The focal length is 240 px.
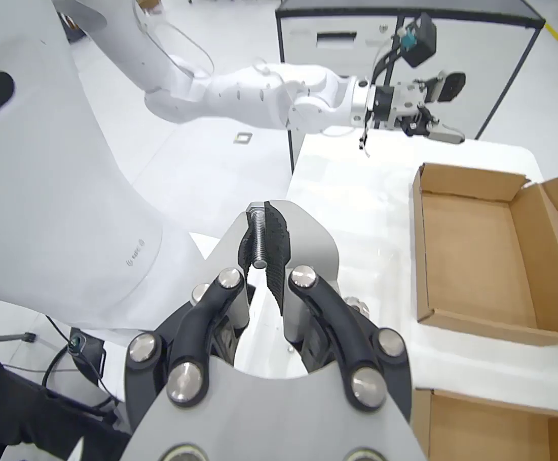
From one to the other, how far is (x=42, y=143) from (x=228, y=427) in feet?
0.93

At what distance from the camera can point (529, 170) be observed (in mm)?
544

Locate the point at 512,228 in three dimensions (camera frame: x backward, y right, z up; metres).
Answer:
(-0.471, 0.479, 0.002)

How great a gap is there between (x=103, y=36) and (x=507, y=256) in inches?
31.01

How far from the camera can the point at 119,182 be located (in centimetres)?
31.7

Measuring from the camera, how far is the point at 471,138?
2.717 ft

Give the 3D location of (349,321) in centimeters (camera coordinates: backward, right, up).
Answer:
(-7.3, 2.0, -2.7)

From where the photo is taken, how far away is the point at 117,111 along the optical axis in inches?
87.61

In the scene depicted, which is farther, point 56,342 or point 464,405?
point 56,342

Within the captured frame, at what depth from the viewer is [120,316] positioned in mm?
366

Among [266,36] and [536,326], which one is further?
[266,36]

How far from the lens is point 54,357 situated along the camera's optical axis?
1146 millimetres

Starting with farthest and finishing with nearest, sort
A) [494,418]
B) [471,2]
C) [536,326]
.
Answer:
[471,2], [536,326], [494,418]

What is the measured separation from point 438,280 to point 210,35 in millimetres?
3632

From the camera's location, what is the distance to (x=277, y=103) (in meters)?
0.41

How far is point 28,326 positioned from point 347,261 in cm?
172.6

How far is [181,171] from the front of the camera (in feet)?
5.39
